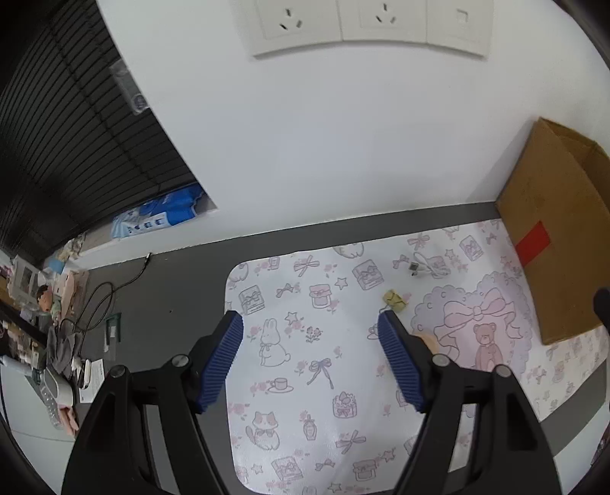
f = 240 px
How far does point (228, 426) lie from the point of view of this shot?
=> around 26.5 cm
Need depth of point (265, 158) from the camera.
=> around 30.8 cm
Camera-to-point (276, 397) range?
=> around 28.1 cm
